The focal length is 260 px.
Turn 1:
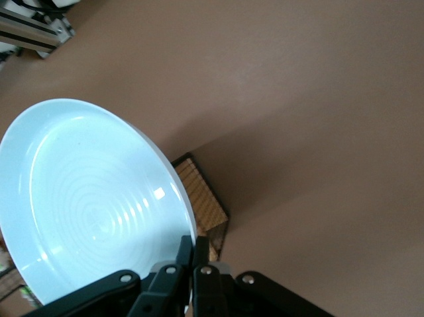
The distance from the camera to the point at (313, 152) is 480 millimeters.
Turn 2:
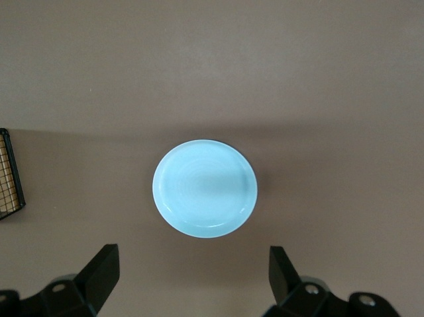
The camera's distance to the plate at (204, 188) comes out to 467 millimeters.
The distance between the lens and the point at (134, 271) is 525 millimeters.
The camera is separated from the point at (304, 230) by 477 millimeters.
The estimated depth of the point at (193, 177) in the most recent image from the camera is 464 millimeters.
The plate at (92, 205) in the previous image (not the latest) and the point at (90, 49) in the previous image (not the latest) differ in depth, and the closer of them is the plate at (92, 205) in the previous image (not the latest).
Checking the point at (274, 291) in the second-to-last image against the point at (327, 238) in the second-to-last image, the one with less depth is the point at (274, 291) in the second-to-last image.
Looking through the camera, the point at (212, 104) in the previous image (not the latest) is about 493 millimeters away.
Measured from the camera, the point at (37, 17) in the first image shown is 497 millimeters away.
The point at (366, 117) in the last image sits 419 millimeters from the camera.
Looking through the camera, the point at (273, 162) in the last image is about 450 millimeters away.
